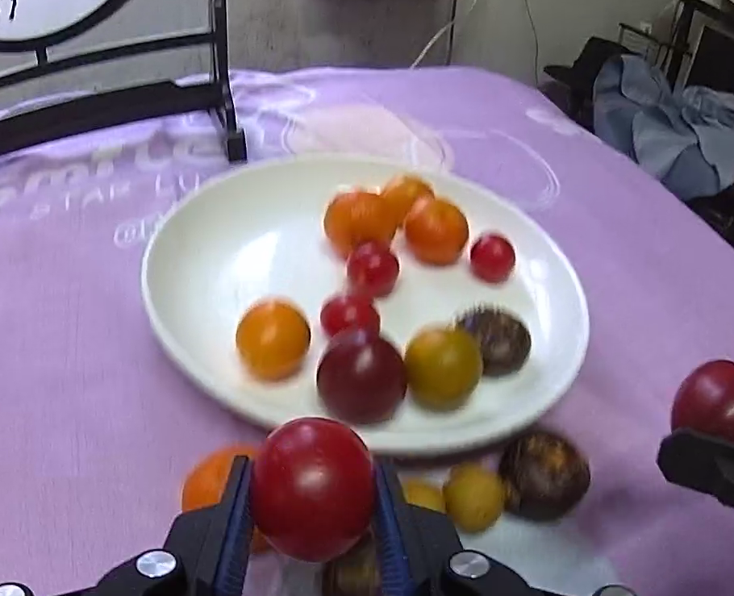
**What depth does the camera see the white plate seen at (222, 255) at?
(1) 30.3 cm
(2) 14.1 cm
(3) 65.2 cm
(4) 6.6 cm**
(1)

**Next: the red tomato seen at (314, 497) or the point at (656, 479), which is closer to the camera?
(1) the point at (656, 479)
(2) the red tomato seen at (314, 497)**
(2)

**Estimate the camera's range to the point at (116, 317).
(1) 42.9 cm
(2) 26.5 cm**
(2)

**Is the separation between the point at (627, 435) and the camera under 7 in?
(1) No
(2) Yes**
(1)

